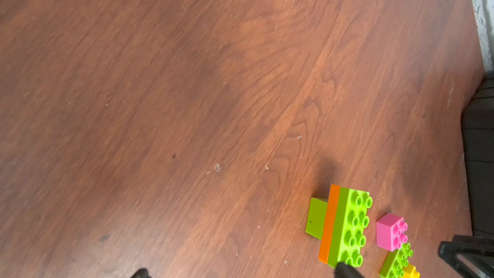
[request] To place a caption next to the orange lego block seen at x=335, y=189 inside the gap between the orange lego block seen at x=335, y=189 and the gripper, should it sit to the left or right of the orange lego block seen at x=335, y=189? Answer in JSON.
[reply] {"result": "left"}
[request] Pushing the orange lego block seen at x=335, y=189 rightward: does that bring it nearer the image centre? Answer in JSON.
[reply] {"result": "no"}
